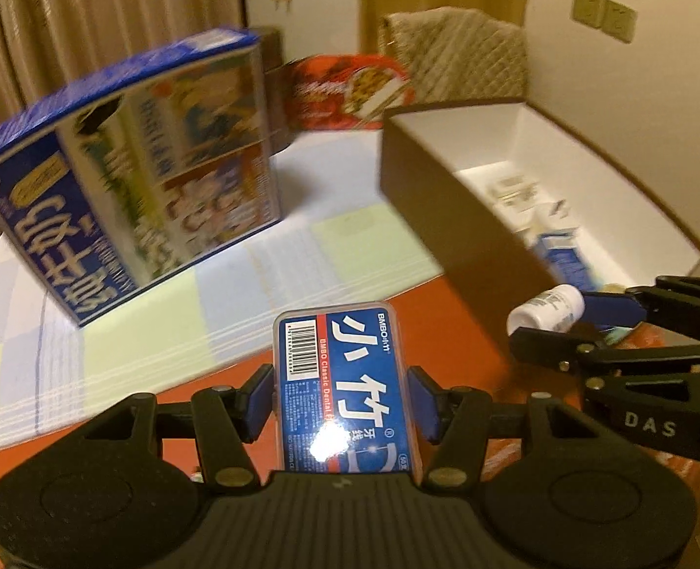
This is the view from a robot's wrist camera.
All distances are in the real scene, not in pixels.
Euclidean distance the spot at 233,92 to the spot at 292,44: 748 millimeters.
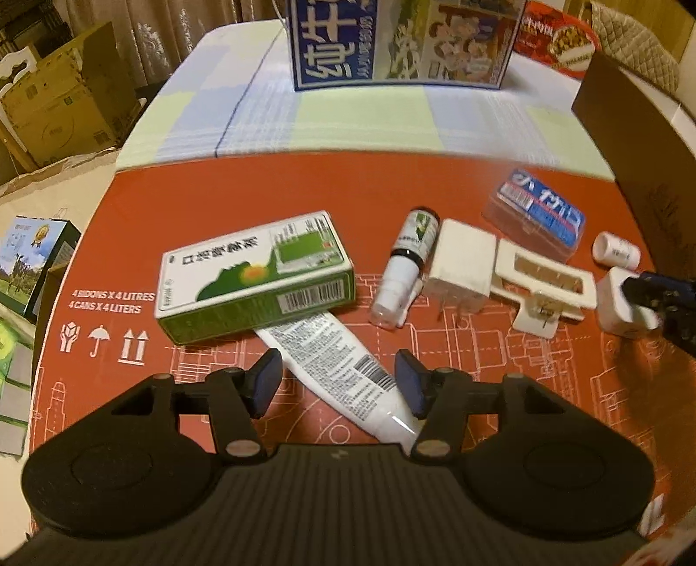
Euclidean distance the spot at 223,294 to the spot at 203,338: 37 millimeters.
